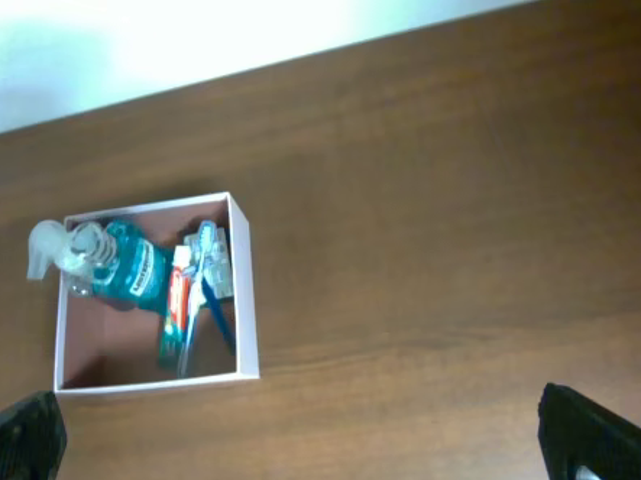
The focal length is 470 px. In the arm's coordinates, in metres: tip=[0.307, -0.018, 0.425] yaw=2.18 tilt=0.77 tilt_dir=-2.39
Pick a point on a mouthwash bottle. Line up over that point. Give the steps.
Mouthwash bottle: pixel (116, 268)
Where the gripper would land: (346, 407)
Gap right in the picture ≈ -0.210 m
Gap up in the picture ≈ 0.125 m
Picture right, in the arm's axes = (cos(yaw), sin(yaw)) = (cos(2.18), sin(2.18)) = (-0.572, 0.820)
Picture up, in the arm's axes = (-sin(yaw), cos(yaw)) = (-0.820, -0.572)
Move = gap right × picture right + gap up × picture up = -0.210 × (-0.572, 0.820) + 0.125 × (-0.820, -0.572) = (0.018, -0.244) m
Goal = tip + move = (0.307, -0.018) + (0.018, -0.244) = (0.325, -0.262) m
Distance to move = √(0.018² + (-0.244)²) = 0.245 m
Lined up already (within 0.02 m)? 0.245 ≥ 0.02, so no
